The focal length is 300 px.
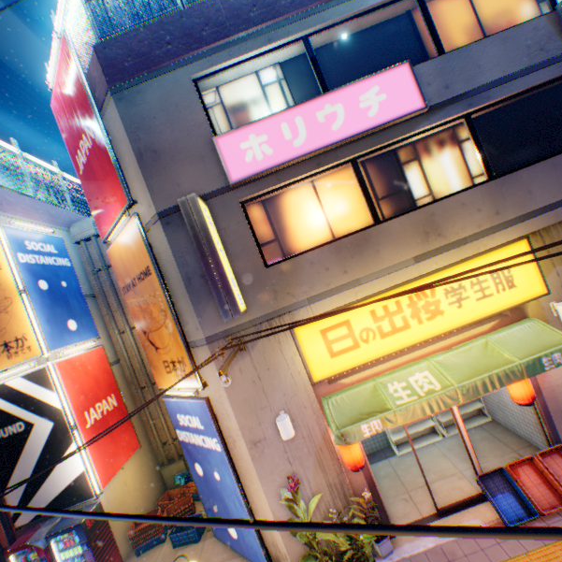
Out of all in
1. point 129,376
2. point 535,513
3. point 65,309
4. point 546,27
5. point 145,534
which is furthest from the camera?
point 129,376

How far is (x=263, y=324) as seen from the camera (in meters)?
6.65

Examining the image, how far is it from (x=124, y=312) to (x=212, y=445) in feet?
25.3

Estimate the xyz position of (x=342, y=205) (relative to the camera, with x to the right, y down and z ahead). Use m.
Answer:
(1.49, -1.84, 7.28)

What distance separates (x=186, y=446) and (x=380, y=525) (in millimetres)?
8555

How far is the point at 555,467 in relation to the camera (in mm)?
6657

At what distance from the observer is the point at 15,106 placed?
21.9 metres

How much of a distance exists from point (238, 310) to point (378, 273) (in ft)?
10.4

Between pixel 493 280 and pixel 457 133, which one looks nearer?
pixel 493 280

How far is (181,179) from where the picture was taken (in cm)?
666

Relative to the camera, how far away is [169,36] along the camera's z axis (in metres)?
6.64

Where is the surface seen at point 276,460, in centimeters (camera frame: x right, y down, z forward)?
(-11, 397, 664)

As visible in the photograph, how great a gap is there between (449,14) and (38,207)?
14.5 m

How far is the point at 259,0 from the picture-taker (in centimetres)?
665

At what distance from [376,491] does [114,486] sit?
8.59 m

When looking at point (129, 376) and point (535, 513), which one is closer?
point (535, 513)

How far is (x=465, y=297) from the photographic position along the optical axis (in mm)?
6778

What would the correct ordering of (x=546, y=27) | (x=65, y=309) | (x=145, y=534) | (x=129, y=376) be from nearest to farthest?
(x=546, y=27)
(x=145, y=534)
(x=65, y=309)
(x=129, y=376)

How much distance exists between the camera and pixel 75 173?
1185 inches

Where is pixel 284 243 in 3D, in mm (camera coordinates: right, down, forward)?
(86, -914, 7279)

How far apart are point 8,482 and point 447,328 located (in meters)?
13.3

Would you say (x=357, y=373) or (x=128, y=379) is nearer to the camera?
(x=357, y=373)

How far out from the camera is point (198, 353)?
277 inches
